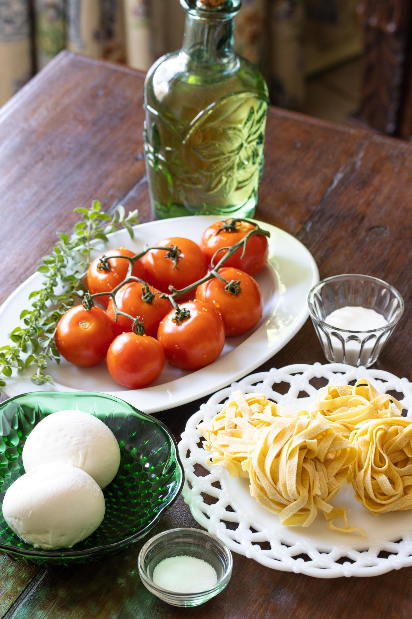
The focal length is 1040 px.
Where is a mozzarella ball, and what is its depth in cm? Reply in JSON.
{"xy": [73, 445], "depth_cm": 59.7}
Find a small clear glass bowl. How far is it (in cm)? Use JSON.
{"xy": [353, 296], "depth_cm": 76.9}
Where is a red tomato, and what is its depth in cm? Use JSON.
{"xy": [231, 239], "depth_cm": 77.6}
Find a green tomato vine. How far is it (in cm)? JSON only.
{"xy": [173, 291], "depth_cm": 71.2}
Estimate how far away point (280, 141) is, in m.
0.964
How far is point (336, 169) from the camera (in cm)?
92.9
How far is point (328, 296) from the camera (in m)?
0.766
